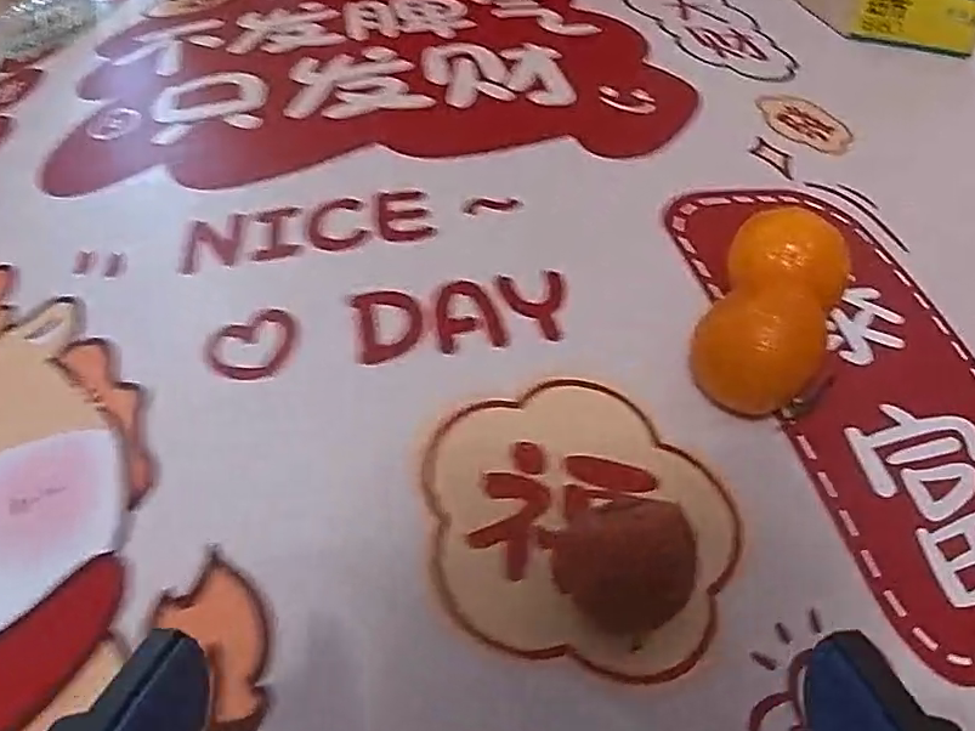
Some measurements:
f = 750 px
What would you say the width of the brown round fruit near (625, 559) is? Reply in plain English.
From the image, the width of the brown round fruit near (625, 559) is estimated at 3.1 cm.
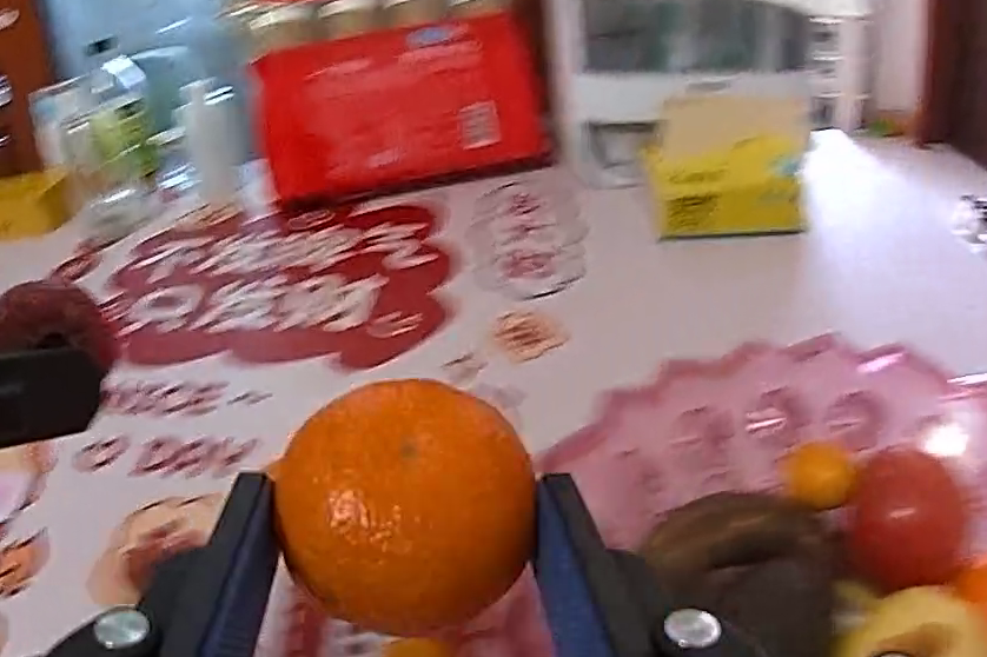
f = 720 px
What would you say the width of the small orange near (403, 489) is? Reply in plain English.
From the image, the width of the small orange near (403, 489) is estimated at 4.0 cm.
